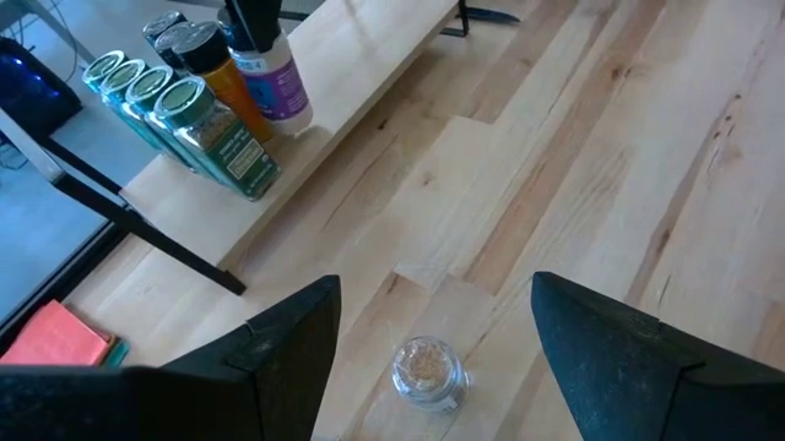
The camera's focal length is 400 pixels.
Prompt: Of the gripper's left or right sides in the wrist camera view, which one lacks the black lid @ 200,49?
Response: right

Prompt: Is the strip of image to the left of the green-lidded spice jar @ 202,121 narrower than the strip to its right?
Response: yes

